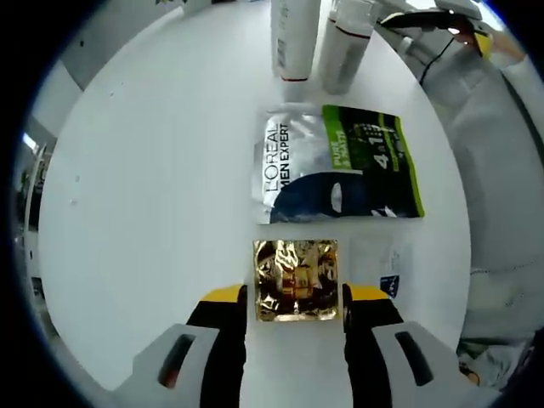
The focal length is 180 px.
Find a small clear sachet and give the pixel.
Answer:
[382, 268]

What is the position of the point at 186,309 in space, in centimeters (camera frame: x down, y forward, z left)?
(8.4, 11.5, 8.6)

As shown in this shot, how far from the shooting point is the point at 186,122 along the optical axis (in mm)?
152

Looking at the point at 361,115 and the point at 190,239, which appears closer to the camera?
the point at 190,239

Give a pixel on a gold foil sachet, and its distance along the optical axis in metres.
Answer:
[296,279], 0.125 metres

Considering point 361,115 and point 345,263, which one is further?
point 361,115

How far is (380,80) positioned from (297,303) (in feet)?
0.949

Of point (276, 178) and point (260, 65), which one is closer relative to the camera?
point (276, 178)

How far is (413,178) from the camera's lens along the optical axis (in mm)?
149

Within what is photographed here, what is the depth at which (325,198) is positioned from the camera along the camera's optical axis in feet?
0.446

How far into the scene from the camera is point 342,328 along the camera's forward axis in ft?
0.389

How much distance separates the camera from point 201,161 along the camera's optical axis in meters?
0.143

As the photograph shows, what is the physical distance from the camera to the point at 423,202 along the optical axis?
0.476ft

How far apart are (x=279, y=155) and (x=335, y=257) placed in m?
0.093

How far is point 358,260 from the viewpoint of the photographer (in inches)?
5.16

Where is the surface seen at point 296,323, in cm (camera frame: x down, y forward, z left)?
(8.8, 11.9, -0.5)

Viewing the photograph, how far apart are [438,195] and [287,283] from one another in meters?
0.182

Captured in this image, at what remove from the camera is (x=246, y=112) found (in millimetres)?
156

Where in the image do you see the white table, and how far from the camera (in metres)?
(153, 170), 0.139 metres

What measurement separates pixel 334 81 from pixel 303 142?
8.2 centimetres
